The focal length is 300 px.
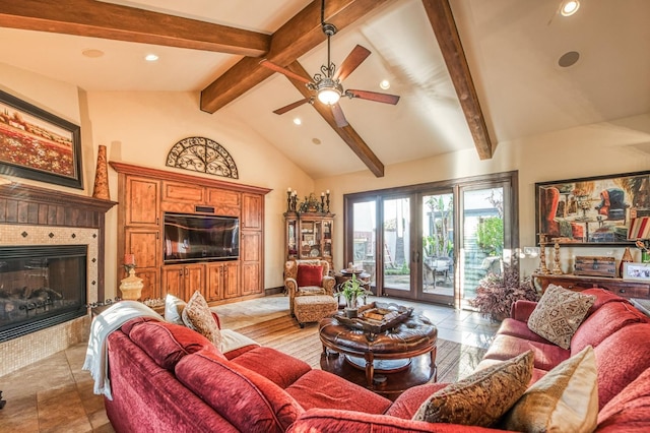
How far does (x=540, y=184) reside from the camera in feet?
15.7

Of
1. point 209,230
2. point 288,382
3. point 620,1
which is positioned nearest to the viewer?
point 288,382

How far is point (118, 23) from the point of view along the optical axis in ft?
10.0

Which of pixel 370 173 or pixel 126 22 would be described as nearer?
pixel 126 22

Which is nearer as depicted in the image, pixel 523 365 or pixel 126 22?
pixel 523 365

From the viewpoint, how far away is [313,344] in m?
3.77

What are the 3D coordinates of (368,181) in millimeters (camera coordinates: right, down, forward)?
(1007, -817, 7105)

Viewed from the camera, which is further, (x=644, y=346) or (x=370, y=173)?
(x=370, y=173)

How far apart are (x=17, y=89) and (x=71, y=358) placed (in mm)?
3015

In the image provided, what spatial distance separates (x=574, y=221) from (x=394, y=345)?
12.6 feet

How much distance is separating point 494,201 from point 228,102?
5.01 meters

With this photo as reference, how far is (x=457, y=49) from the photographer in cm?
356

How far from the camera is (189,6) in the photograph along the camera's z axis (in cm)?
324

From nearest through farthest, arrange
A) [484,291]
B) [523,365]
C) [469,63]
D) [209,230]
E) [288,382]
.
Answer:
[523,365] → [288,382] → [469,63] → [484,291] → [209,230]

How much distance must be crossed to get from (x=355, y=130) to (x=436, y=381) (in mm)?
4504

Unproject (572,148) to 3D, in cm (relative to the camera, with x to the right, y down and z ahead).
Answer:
(372, -101, 458)

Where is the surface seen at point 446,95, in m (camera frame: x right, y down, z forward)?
(1.80, -1.80, 4.53)

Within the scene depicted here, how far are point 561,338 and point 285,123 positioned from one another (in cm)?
548

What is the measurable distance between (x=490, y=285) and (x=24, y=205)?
6.05 m

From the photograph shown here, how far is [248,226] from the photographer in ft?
21.3

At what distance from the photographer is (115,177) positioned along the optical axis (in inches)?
187

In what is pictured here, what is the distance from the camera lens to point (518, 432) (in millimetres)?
884

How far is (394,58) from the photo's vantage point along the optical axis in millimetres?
4148
